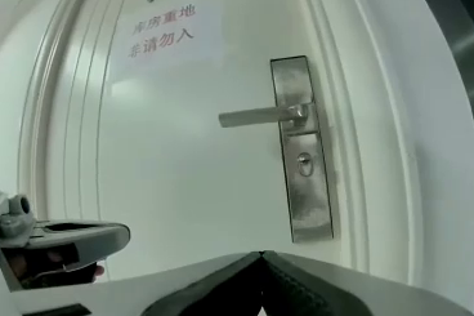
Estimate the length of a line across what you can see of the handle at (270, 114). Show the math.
Actual size: about 12.7 cm
Opposite edges: (219, 119), (306, 112)
Size in the image = sqrt((306 - 219)^2 + (119 - 112)^2) = 87 px
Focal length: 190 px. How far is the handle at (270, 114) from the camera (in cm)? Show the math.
Depth = focal length * actual size / size in the image = 190 * 12.7 / 87 = 27.7 cm
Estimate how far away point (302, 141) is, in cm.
32.0
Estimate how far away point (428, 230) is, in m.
0.24
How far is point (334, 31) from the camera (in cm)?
30.5
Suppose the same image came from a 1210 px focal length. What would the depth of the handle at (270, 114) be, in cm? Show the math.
Depth = focal length * actual size / size in the image = 1210 * 12.7 / 87 = 176.6 cm
